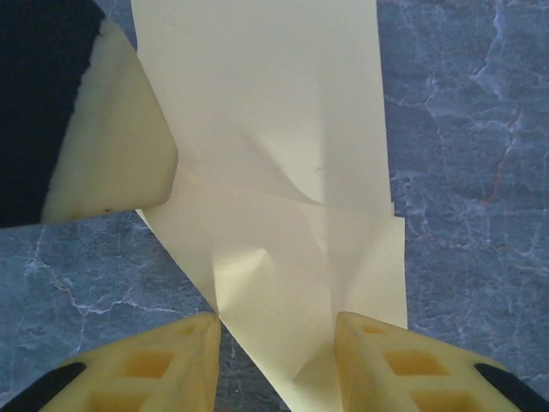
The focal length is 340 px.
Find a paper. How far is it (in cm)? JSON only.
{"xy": [277, 221], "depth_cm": 11.7}
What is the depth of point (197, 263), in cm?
11.4
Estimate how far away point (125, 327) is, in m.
0.11
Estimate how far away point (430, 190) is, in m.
0.12
